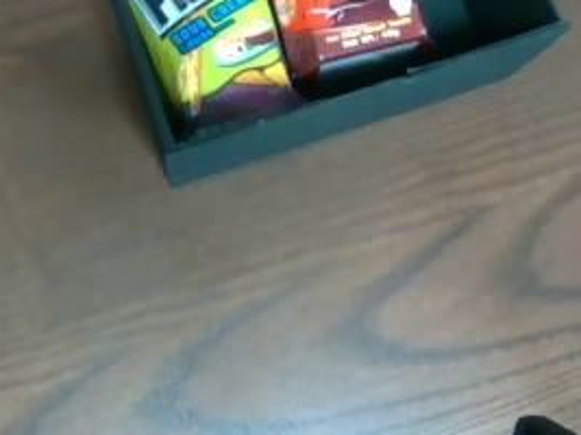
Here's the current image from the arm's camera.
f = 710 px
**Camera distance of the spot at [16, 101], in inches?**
It's roughly 15.5 inches from the lens.

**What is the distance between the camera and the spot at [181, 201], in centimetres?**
Somewhere near 39.8 centimetres.

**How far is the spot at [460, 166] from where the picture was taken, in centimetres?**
Somewhere near 42.0 centimetres.

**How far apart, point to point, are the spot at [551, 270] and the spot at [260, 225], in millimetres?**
161 millimetres

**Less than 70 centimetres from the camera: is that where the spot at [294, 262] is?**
yes

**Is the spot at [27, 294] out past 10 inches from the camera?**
yes

